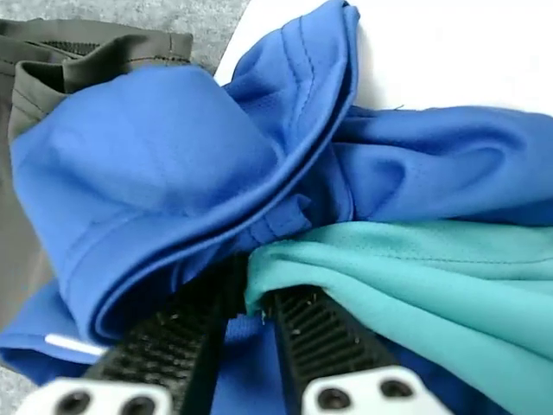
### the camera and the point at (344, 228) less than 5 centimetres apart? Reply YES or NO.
NO

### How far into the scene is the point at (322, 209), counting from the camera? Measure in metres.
0.137 metres

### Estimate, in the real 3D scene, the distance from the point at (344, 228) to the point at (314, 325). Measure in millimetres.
41 millimetres

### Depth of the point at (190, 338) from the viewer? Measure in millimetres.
93 millimetres

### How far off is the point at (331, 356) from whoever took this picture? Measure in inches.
3.4 inches

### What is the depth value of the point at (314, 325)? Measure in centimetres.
9.8 centimetres

